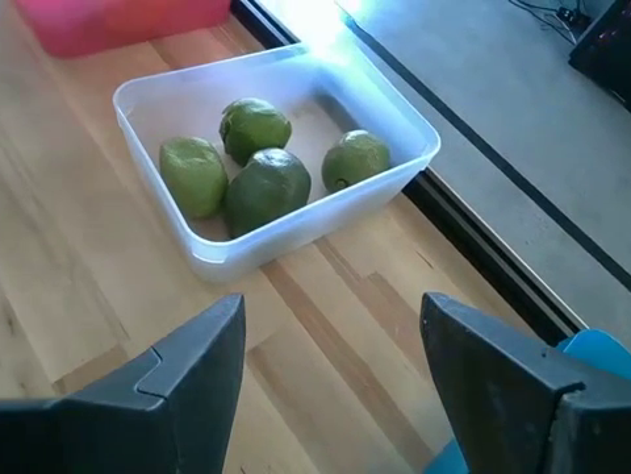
Query: If you covered the right half of this photo with your hand, would most of the green lime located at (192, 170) still be visible?
Result: yes
Query: To put the green lime at the image centre by turning the camera, should the camera turn right or left?
Result: left
